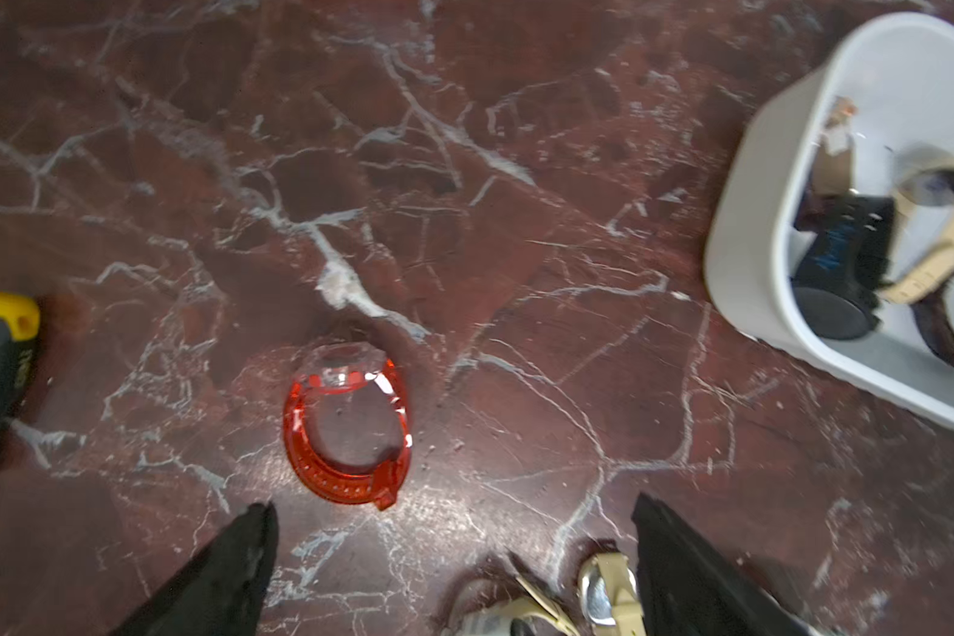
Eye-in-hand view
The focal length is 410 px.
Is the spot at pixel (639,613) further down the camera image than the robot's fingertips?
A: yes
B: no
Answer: A
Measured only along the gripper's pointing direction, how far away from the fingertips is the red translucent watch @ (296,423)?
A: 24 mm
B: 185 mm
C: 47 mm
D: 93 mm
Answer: D
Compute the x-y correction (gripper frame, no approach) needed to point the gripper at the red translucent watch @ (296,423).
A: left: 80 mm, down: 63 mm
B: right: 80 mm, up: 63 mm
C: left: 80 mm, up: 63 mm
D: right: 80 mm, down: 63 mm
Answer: A
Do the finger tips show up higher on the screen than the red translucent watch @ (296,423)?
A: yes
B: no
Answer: B
